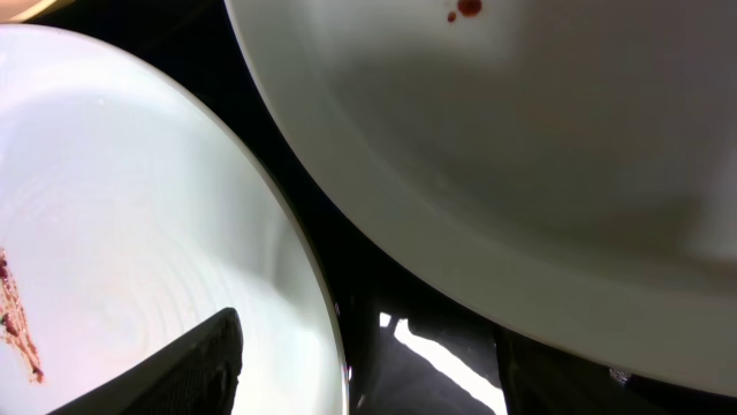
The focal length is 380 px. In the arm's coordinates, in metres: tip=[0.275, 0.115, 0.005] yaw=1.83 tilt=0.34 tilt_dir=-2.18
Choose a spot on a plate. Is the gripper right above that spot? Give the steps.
Plate: pixel (152, 238)
Spot straight below the gripper: (377, 314)
Gap right in the picture ~ -0.078 m
Gap up in the picture ~ 0.019 m
Picture right, in the arm's axes = (cos(yaw), sin(yaw)) = (cos(1.83), sin(1.83)) = (-0.256, 0.967)
Picture up, in the arm's axes = (-sin(yaw), cos(yaw)) = (-0.967, -0.256)
Move = gap right * picture right + gap up * picture up = -0.078 * (-0.256, 0.967) + 0.019 * (-0.967, -0.256) = (0.002, -0.080) m
New position = tip + move = (0.275, 0.115) + (0.002, -0.080) = (0.277, 0.035) m
Distance to move = sqrt(0.002**2 + (-0.080)**2) = 0.080 m
Lined up (within 0.02 m)? 0.080 >= 0.02, so no
